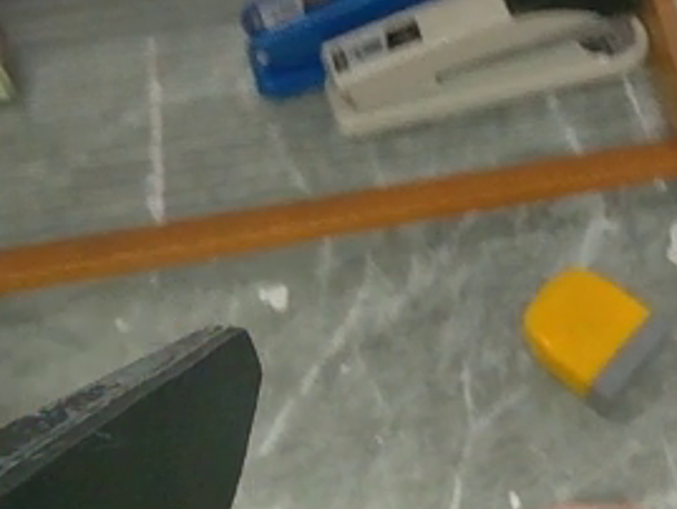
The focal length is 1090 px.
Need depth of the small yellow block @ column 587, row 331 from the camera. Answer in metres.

It's 0.432 m away.

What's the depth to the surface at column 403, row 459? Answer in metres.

0.440 m, roughly.

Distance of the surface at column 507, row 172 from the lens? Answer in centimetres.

About 47.9 cm from the camera.

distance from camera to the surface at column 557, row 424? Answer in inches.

Close to 17.2 in.

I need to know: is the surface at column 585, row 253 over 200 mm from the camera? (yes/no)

yes

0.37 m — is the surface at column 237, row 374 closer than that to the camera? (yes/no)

yes

